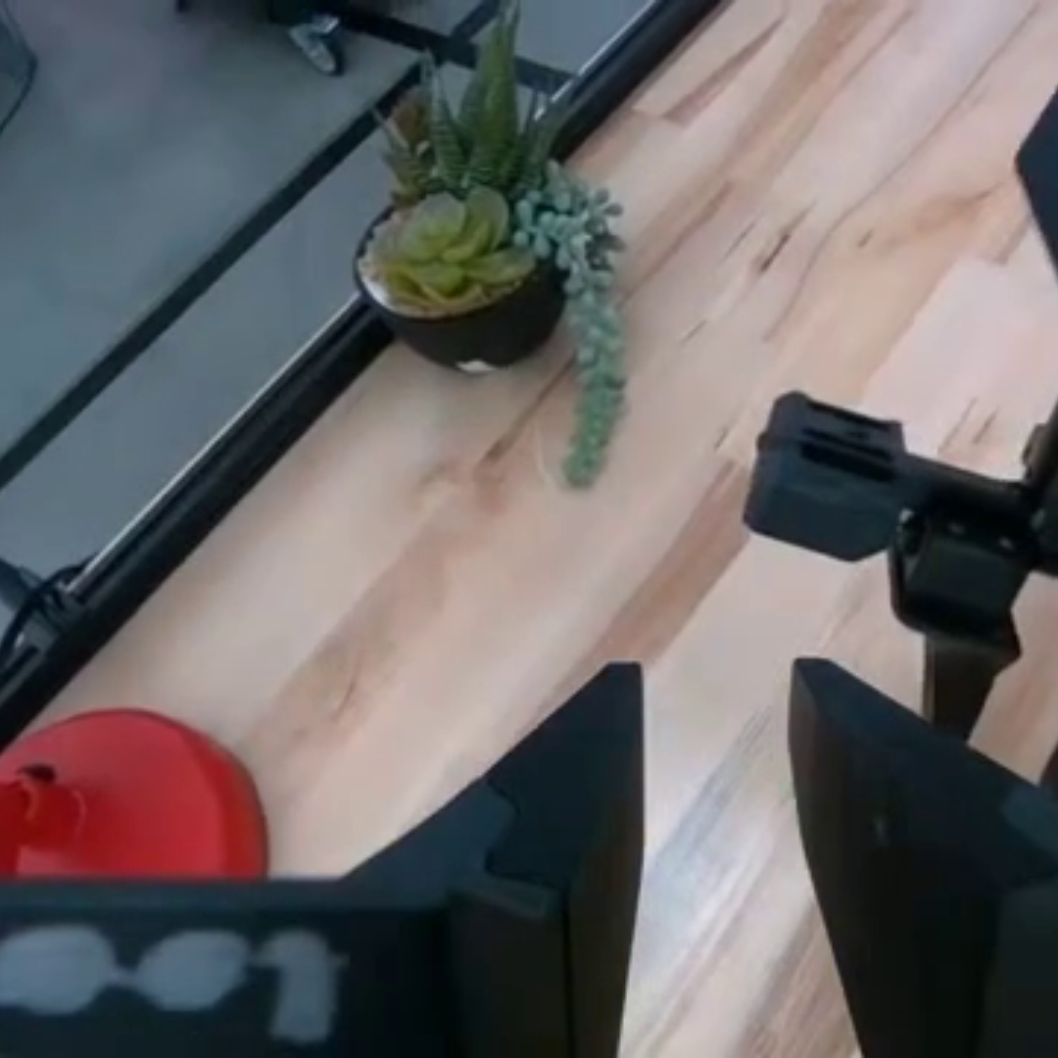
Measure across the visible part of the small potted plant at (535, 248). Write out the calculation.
True size ≈ 11.9 cm
Opposite edges: (390, 323), (618, 207)
Size in the image = √((618 - 390)² + (323 - 207)²) = 256 px
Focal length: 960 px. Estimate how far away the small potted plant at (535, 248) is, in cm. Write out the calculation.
Depth = focal length × true size / size in the image = 960 × 11.9 / 256 = 44.6 cm
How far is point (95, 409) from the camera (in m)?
1.795
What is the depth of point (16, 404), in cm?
185.3
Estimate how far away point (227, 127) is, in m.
2.174
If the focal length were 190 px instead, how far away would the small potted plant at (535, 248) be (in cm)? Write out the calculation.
Depth = focal length × true size / size in the image = 190 × 11.9 / 256 = 8.8 cm
